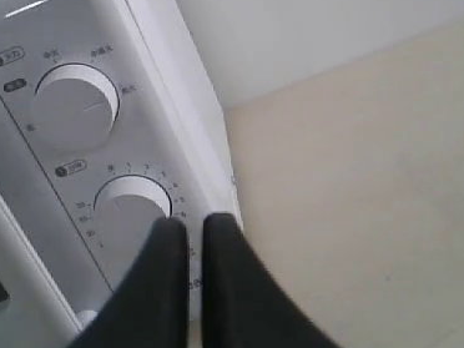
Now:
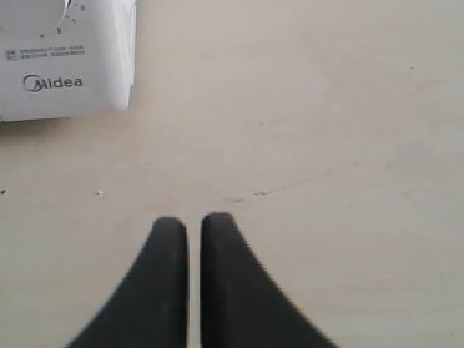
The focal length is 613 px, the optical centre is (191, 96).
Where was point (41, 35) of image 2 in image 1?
hidden
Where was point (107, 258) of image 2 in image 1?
out of view
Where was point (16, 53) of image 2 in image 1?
hidden
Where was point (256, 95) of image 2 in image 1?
[372, 247]
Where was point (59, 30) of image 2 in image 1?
hidden
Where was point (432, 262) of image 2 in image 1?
out of view
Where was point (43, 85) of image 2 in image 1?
hidden
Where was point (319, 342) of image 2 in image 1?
on the gripper
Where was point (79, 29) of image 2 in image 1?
hidden
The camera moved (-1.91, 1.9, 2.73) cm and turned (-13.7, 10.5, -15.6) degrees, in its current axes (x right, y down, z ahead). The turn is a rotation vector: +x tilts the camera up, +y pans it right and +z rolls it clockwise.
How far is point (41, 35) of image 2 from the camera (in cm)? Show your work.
In image 1: hidden, so can't triangulate
Depth by eye ≈ 34.5 cm
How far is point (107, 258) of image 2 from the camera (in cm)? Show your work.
In image 1: out of view, so can't triangulate
Depth by eye ≈ 32.7 cm
